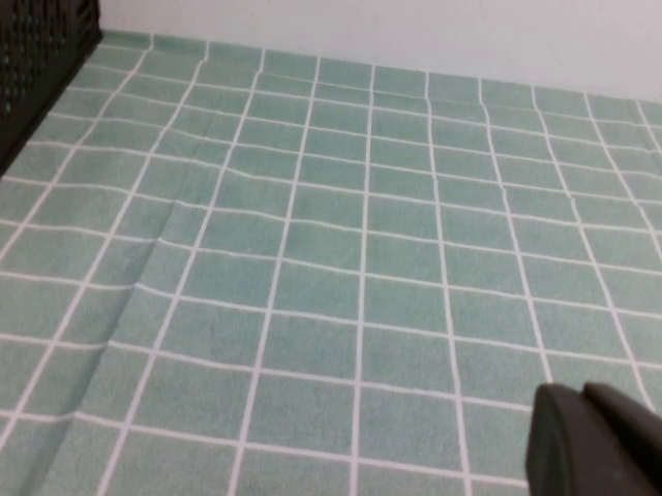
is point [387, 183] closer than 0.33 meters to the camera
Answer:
No.
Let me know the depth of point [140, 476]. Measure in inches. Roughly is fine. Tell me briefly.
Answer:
Measured from the camera, point [140, 476] is 10 inches away.
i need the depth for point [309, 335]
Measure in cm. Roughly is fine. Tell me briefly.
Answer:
The camera sees point [309, 335] at a depth of 32 centimeters.
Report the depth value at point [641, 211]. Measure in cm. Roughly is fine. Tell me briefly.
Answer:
Point [641, 211] appears at a camera distance of 46 centimeters.
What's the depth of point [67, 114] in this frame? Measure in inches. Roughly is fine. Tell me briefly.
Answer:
In this image, the depth of point [67, 114] is roughly 17 inches.
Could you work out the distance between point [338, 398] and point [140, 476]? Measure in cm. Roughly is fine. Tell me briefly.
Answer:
The distance of point [338, 398] from point [140, 476] is about 9 centimeters.
